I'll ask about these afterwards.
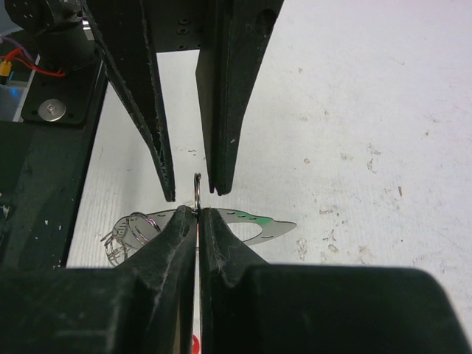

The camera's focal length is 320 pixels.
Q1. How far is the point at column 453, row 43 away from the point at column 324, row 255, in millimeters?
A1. 405

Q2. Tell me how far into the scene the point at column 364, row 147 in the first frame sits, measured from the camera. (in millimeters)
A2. 397

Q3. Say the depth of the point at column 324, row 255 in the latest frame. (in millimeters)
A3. 331

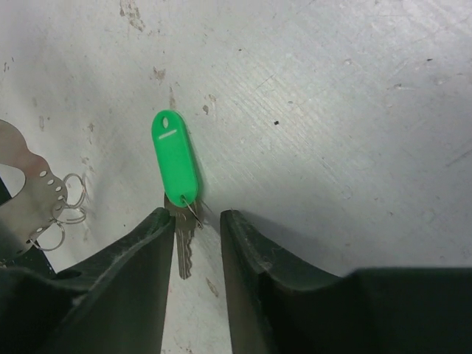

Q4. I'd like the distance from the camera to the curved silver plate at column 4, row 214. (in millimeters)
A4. 163

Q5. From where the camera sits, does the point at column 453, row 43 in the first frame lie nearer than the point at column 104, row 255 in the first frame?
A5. No.

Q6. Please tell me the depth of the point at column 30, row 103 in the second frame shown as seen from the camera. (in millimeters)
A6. 227

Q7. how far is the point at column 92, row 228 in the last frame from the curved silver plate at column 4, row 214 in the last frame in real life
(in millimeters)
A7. 64

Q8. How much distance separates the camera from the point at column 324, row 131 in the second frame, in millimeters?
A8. 121

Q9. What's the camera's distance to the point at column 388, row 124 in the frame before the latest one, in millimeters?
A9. 419

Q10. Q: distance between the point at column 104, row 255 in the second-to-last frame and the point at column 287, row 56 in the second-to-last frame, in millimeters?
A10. 342

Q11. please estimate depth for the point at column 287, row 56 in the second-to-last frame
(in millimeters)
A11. 442

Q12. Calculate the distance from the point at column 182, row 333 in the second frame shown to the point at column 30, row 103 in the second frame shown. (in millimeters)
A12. 198

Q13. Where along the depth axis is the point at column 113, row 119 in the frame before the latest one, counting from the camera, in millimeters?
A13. 354

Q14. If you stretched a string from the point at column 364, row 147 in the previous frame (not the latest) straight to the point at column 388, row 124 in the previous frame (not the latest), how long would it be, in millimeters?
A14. 54

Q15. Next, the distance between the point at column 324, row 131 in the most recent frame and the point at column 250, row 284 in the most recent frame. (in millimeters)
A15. 75

